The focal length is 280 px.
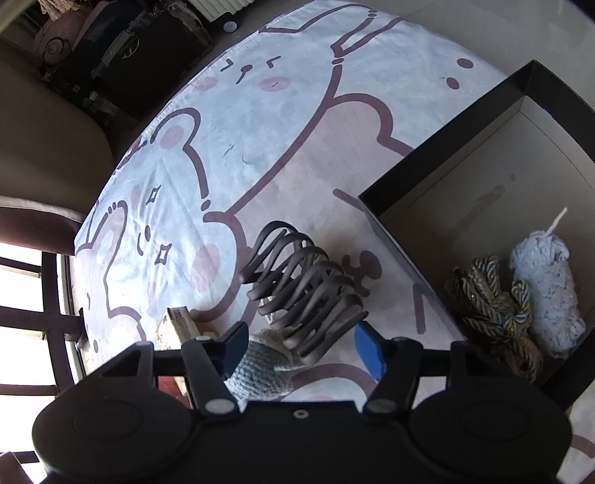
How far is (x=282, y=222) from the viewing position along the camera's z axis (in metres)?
0.201

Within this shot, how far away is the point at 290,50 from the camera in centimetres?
30.4

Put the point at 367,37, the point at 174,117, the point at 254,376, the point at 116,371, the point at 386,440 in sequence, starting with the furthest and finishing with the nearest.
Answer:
the point at 174,117, the point at 367,37, the point at 254,376, the point at 116,371, the point at 386,440

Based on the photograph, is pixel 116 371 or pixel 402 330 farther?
pixel 402 330

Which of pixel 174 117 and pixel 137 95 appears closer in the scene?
pixel 174 117

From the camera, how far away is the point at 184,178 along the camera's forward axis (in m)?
0.322

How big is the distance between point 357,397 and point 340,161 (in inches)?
7.84

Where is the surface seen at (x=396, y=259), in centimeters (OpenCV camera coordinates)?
(7.1, 0.1, 20.1)

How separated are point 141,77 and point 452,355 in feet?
3.299

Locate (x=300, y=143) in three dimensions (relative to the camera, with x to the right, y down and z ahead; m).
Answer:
(-0.003, -0.114, 0.259)

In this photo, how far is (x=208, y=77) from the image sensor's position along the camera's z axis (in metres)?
0.352

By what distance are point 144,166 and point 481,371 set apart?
0.471m

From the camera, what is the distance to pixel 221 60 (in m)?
0.345

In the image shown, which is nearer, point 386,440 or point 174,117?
point 386,440

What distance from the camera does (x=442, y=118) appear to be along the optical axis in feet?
0.677

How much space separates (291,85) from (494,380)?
0.337 m

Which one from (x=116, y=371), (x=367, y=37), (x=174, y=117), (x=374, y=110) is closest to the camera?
(x=116, y=371)

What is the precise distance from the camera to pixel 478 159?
18.6 centimetres

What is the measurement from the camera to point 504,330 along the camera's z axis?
0.410ft

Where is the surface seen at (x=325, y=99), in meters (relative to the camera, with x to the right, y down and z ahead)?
(0.023, -0.168, 0.259)

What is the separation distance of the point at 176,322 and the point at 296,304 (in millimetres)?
129

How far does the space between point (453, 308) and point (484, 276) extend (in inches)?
1.13

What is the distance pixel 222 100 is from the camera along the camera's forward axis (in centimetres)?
33.1
